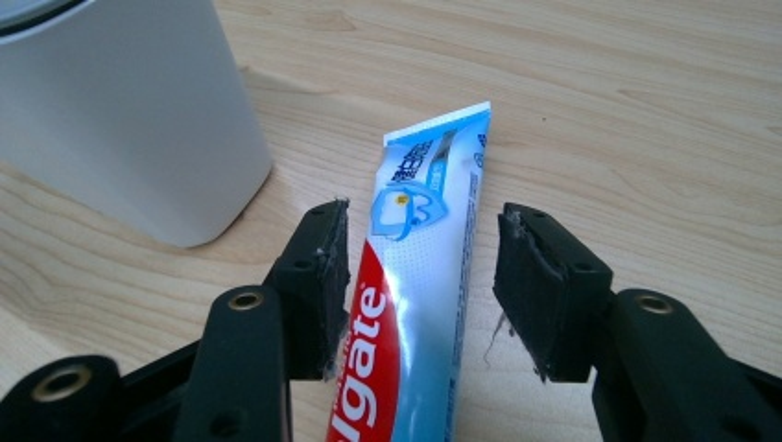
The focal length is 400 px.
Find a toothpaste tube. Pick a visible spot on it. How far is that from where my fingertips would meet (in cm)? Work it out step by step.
Where the fingertips would meet: pixel (422, 244), depth ≈ 11.2 cm
Toothpaste tube: pixel (395, 400), depth ≈ 11.9 cm
Forward = object depth − fingertip depth = 11.9 − 11.2 = 0.7 cm
Right of the fingertips ≈ -0.7 cm
Down from the fingertips ≈ 4.7 cm
Distance = √(forward² + right² + down²) = √(0.7² + (-0.7)² + 4.7²) = 4.8 cm
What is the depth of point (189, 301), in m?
0.17
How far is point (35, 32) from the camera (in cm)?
9.4
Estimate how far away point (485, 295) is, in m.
0.17
